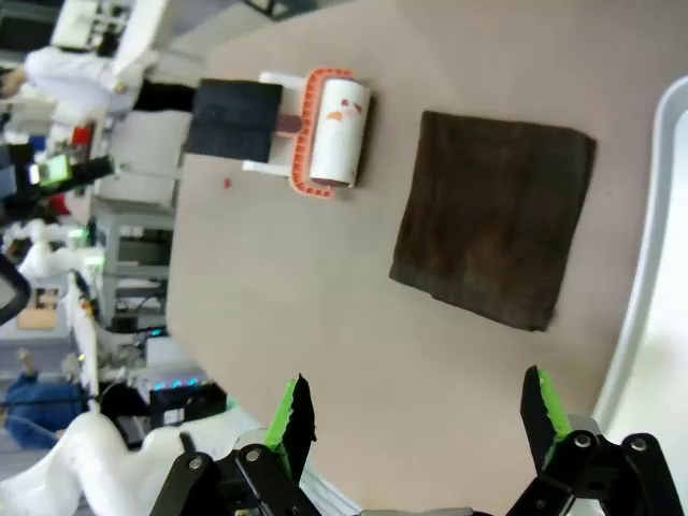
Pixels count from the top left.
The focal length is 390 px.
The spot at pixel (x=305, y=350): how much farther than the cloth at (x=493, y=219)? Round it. Roughly 16 centimeters.
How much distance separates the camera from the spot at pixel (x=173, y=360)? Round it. Roughly 208 centimeters.
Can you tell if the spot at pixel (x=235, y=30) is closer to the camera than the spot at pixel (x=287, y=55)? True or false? False.
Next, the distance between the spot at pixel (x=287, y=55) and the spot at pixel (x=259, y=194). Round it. Roughly 21 centimeters.
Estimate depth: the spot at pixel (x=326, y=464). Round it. Roughly 43 centimeters.
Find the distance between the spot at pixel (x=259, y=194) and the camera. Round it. Roughly 53 centimeters.
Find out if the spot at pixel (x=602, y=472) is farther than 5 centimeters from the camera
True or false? True.
